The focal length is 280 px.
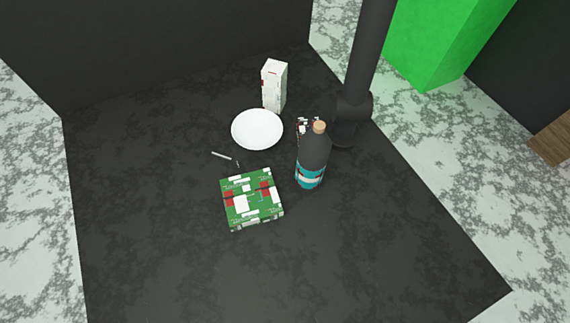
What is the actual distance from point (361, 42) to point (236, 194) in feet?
1.828

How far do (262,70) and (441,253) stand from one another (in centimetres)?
80.4

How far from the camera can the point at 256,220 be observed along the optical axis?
0.844m

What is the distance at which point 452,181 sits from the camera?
1773 millimetres

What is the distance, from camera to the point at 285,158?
100.3 centimetres

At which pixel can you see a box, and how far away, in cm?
[251,199], 87.1 cm

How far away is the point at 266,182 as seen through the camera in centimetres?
90.2

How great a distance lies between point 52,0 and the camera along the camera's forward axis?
0.798 metres

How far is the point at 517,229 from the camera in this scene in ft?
5.331

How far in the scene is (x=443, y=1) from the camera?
1.711 metres

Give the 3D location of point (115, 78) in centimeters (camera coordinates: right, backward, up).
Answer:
(-63.9, -106.4, 31.3)

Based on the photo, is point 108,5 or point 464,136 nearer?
point 108,5

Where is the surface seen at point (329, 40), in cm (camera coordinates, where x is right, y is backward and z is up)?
(38.3, -245.3, 105.4)

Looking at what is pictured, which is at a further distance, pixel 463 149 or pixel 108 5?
pixel 463 149

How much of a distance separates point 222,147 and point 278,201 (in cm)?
30.8

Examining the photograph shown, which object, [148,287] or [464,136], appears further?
[464,136]

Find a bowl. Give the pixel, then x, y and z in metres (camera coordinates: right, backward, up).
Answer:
(257,129), at (-0.105, -1.060, 0.120)

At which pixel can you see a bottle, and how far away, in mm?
(312,158), 744 mm

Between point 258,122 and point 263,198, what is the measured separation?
0.332 m

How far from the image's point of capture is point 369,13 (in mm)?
658
